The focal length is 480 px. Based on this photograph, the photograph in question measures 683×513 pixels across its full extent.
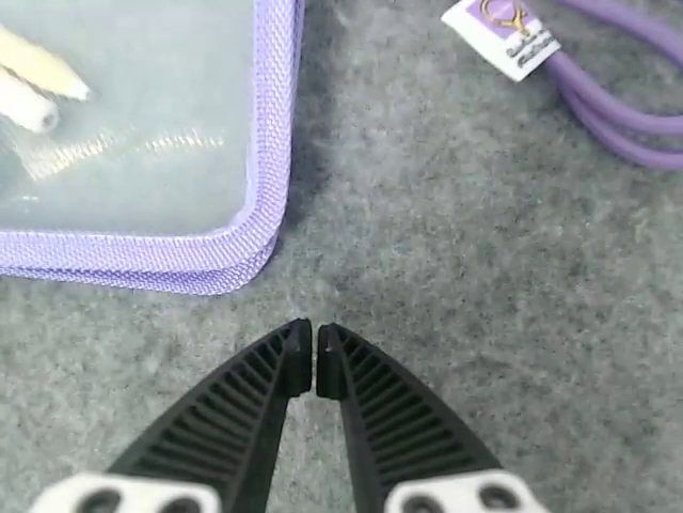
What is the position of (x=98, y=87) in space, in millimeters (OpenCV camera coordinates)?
(-81, -54, 155)

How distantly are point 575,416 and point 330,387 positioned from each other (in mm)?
68

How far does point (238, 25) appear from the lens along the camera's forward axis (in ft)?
0.505

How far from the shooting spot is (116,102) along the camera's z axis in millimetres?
154

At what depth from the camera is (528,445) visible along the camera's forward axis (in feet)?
0.426

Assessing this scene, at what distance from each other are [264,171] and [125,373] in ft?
0.235

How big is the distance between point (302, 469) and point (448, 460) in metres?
0.064

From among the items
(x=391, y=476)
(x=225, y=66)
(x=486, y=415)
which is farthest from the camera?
(x=225, y=66)

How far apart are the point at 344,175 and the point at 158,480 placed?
0.095 meters

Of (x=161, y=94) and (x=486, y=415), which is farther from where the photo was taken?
(x=161, y=94)

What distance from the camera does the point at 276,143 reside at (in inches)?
5.31

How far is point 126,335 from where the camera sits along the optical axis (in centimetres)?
14.3

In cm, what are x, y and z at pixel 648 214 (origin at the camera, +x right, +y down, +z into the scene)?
(8.3, -1.2, 13.6)

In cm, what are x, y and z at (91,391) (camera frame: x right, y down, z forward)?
(-7.6, 3.9, 14.1)

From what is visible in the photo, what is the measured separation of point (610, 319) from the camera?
0.133m

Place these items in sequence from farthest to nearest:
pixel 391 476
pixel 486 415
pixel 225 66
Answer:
pixel 225 66 → pixel 486 415 → pixel 391 476

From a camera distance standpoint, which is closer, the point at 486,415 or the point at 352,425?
the point at 352,425

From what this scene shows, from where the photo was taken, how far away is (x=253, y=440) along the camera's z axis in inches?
3.37

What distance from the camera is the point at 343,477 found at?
0.133m

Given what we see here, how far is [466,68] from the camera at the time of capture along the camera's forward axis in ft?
0.478

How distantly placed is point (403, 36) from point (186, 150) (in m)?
0.076

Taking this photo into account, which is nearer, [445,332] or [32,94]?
[445,332]

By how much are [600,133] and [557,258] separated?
0.038 metres
